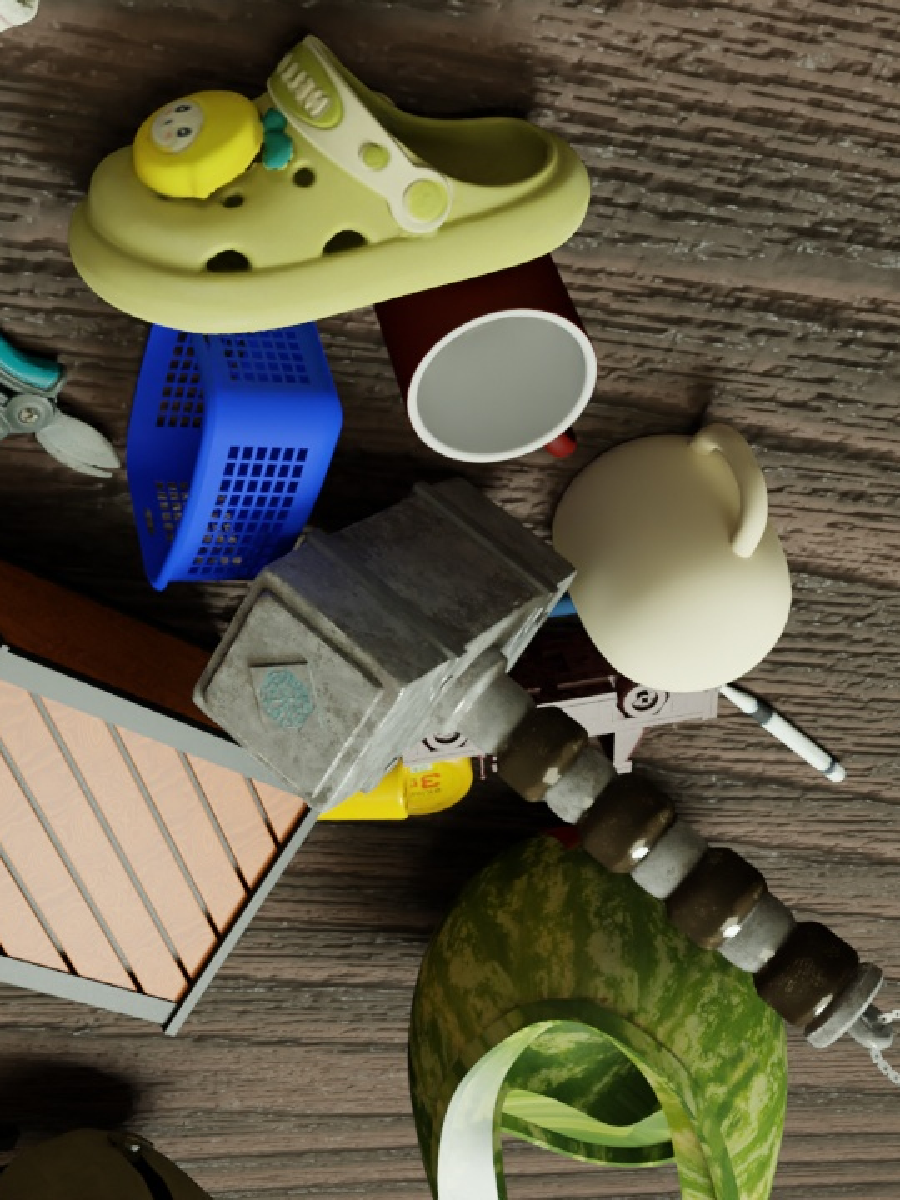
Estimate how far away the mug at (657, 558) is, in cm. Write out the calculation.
Endpoints: (644, 436), (714, 689)
True size ≈ 12.2 cm
Apparent size = sqrt((714 - 644)^2 + (689 - 436)^2) = 263 px
Focal length ≈ 1530 px
Distance = focal length * true size / apparent size = 1530 * 12.2 / 263 = 71.0 cm
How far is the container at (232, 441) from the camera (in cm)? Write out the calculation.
Endpoints: (232, 334), (232, 581)
True size ≈ 9.9 cm
Apparent size = 581 - 334 = 247 px
Distance = focal length * true size / apparent size = 1530 * 9.9 / 247 = 61.3 cm
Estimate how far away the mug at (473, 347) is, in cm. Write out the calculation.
Endpoints: (403, 402), (594, 348)
True size ≈ 7.9 cm
Apparent size = sqrt((594 - 403)^2 + (402 - 348)^2) = 198 px
Distance = focal length * true size / apparent size = 1530 * 7.9 / 198 = 61.0 cm
